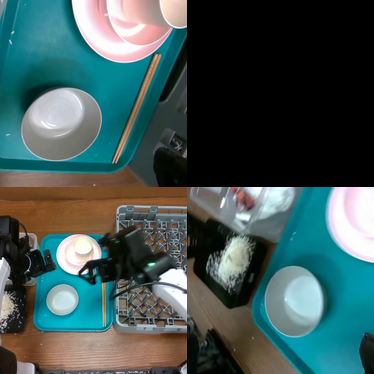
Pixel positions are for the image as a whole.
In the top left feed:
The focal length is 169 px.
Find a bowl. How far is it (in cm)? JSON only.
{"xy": [61, 123], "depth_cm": 29.5}
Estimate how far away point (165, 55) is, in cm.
32.0
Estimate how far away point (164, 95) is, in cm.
32.5
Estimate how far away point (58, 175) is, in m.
0.34
